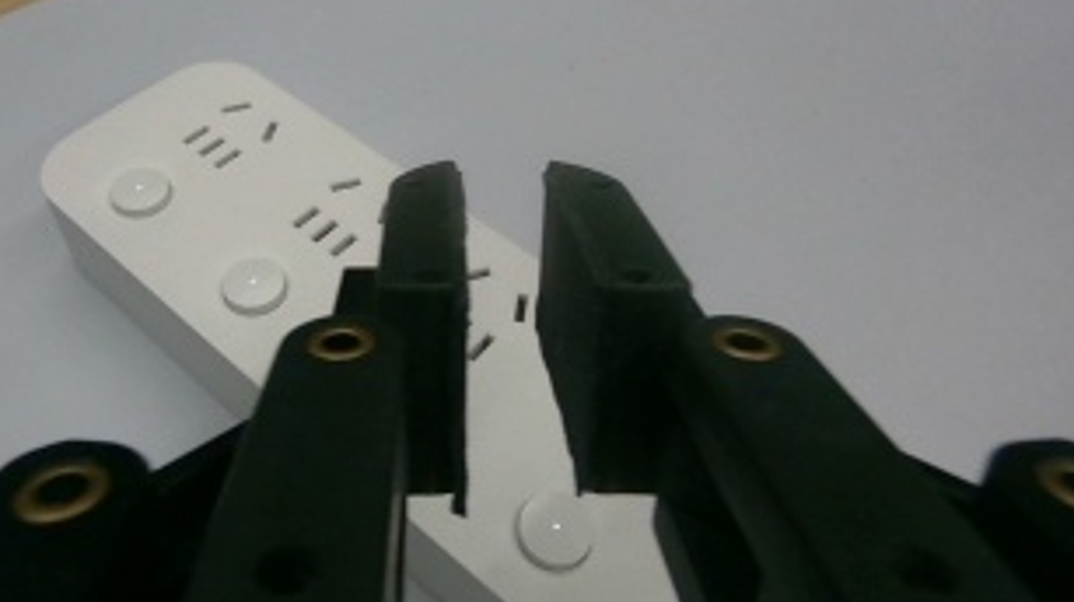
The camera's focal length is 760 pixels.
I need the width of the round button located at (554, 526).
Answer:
Around 0.014 meters.
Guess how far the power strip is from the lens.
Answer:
Around 0.193 meters.
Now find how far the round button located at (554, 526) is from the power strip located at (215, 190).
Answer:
Around 0.116 meters.
